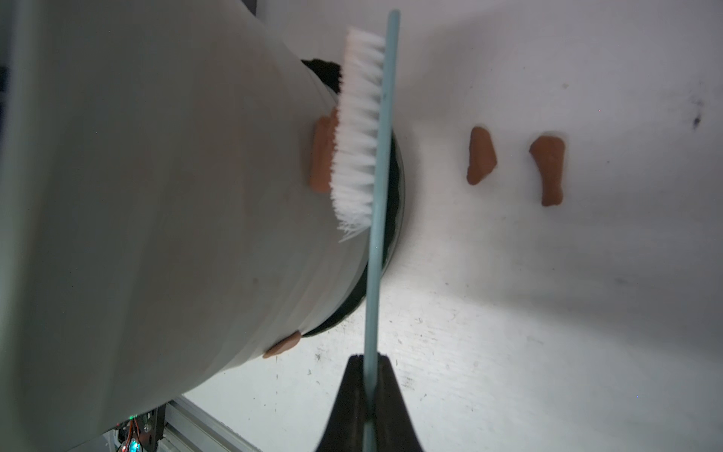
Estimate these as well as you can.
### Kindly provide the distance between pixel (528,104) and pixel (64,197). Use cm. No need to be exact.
Best guess: 20 centimetres.

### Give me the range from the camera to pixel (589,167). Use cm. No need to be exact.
About 14 centimetres from the camera.

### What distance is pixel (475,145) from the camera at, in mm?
Roughly 166 millimetres.

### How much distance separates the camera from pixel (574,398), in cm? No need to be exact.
14 centimetres or so.

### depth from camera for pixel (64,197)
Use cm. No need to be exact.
Around 6 centimetres.

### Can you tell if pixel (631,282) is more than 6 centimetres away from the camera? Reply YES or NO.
YES

